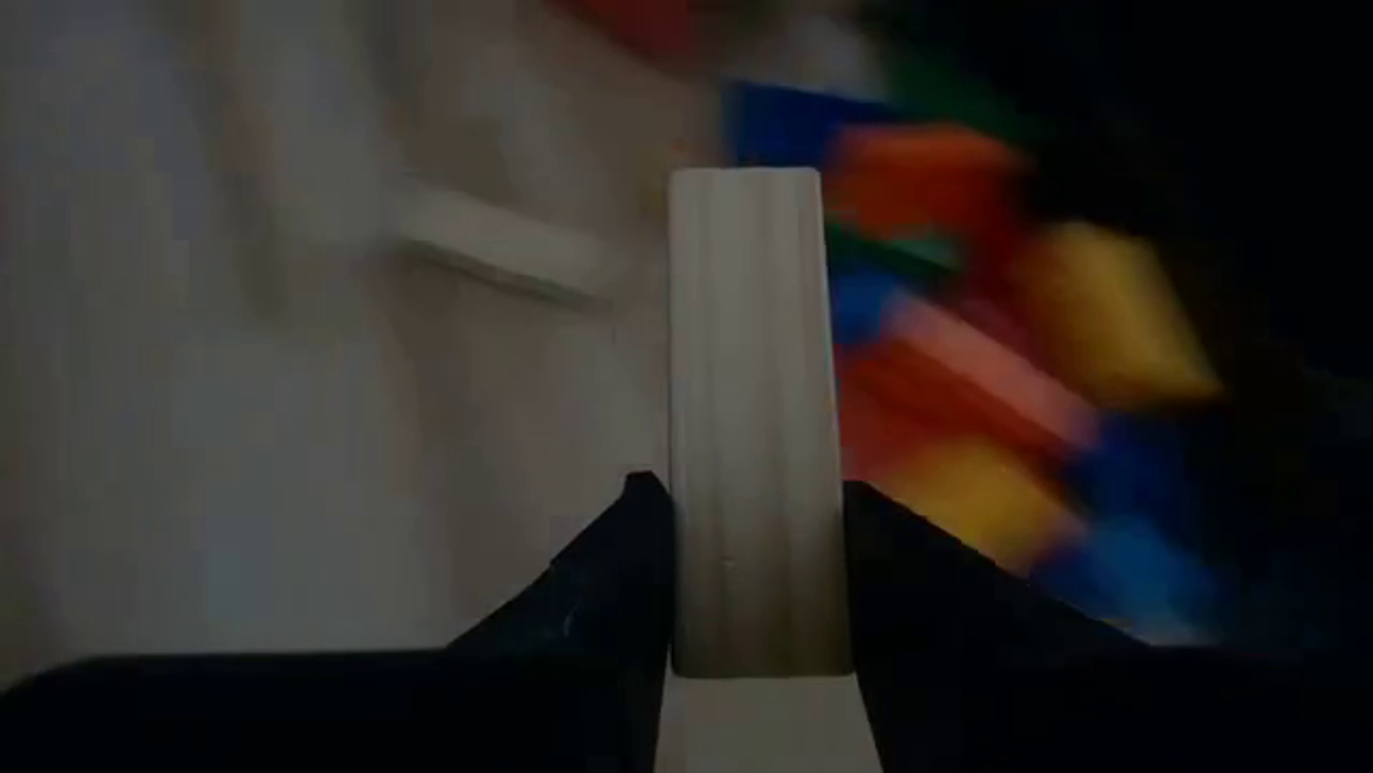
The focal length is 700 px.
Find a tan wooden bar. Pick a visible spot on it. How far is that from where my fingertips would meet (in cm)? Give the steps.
Where the fingertips would meet: pixel (759, 506), depth ≈ 10.9 cm
Tan wooden bar: pixel (747, 409), depth ≈ 9.8 cm
Forward = object depth − fingertip depth = 9.8 − 10.9 = -1.1 cm
Right of the fingertips ≈ -0.3 cm
Down from the fingertips ≈ -1.5 cm
Total distance = √(forward² + right² + down²) = √((-1.1)² + (-0.3)² + (-1.5)²) = 1.9 cm
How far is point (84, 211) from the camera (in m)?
0.247
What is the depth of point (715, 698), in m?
0.237
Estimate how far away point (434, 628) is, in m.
0.227
